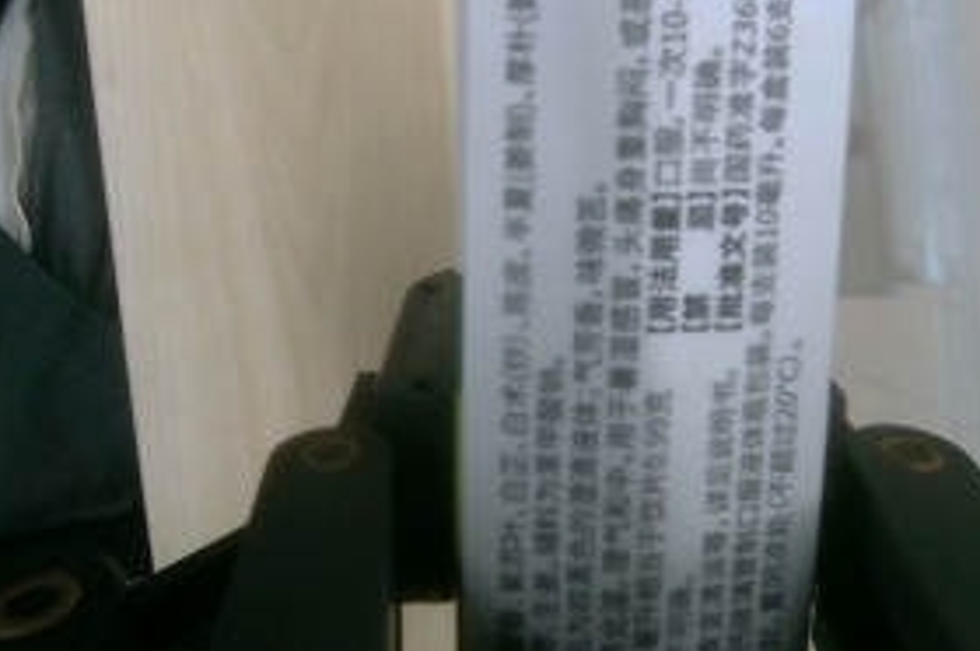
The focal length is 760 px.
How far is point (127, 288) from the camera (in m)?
0.246
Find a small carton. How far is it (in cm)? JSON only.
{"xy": [659, 260], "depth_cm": 6.3}
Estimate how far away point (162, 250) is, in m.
0.245
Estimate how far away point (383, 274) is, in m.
0.249
